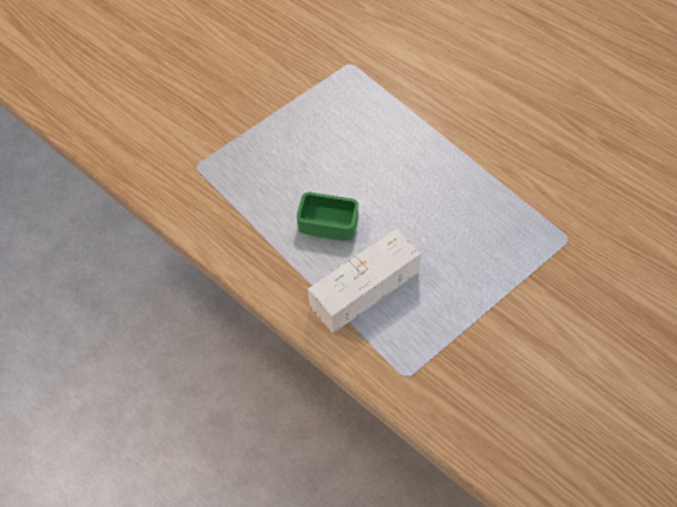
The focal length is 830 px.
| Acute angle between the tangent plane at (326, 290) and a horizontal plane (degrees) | 0° |
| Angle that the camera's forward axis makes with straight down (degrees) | 31° |
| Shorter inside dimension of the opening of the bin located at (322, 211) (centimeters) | 4 centimeters |
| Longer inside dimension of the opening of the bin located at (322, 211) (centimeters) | 7 centimeters |
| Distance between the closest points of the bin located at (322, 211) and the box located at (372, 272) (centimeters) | 5 centimeters |
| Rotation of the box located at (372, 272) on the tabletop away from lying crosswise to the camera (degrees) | 38° |
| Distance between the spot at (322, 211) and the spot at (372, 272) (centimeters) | 14 centimeters |
